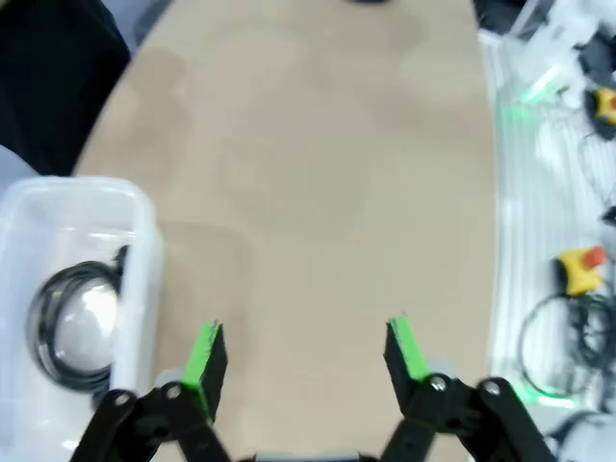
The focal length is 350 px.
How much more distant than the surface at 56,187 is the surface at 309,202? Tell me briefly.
Depth difference is 4.6 in.
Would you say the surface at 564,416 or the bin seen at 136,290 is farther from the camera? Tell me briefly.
The surface at 564,416 is further.
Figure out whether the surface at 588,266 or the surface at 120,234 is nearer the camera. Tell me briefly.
Pretty sure it's the surface at 120,234.
